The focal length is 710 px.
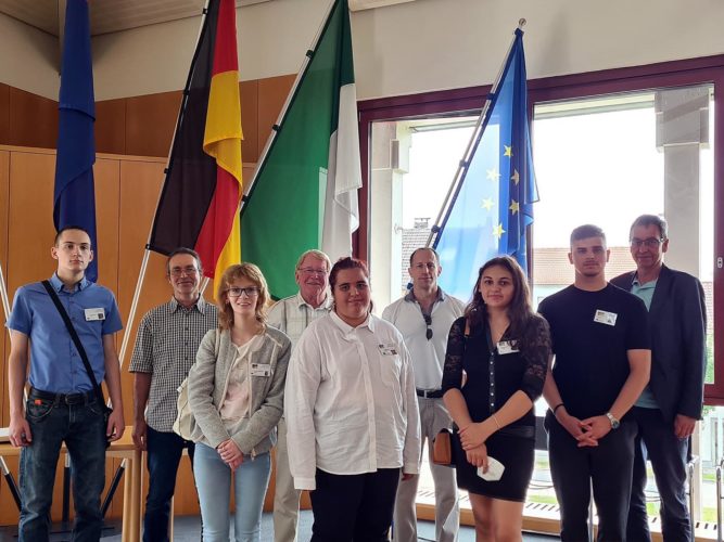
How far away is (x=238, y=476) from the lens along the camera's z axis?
8.79ft

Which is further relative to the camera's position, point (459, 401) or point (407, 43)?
point (407, 43)

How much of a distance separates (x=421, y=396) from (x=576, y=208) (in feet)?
5.48

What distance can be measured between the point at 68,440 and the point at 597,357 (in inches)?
85.3

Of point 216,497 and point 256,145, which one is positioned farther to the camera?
point 256,145

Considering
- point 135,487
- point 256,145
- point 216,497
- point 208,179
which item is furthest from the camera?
point 256,145

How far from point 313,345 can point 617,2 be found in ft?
9.69

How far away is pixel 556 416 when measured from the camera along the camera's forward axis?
2.76 meters

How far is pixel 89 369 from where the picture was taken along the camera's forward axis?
2.98 metres

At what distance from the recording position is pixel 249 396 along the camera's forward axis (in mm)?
2676

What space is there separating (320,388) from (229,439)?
0.41 m

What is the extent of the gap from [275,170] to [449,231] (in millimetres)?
1054

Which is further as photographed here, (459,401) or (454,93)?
(454,93)

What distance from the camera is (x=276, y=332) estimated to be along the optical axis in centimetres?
282

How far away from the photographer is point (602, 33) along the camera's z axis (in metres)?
4.16

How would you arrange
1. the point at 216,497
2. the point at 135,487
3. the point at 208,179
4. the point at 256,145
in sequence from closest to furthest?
1. the point at 216,497
2. the point at 135,487
3. the point at 208,179
4. the point at 256,145

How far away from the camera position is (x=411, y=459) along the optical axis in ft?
8.61

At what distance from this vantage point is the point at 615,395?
2.72 m

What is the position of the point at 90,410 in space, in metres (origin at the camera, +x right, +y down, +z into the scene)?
(-1.13, 0.58, 2.96)

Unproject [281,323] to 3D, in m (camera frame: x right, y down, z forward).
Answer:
(-0.39, 0.25, 3.41)

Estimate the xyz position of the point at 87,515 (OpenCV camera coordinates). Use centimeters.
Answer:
(-115, 103, 299)

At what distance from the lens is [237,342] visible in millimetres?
2752

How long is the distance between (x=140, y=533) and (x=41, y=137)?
3.18m
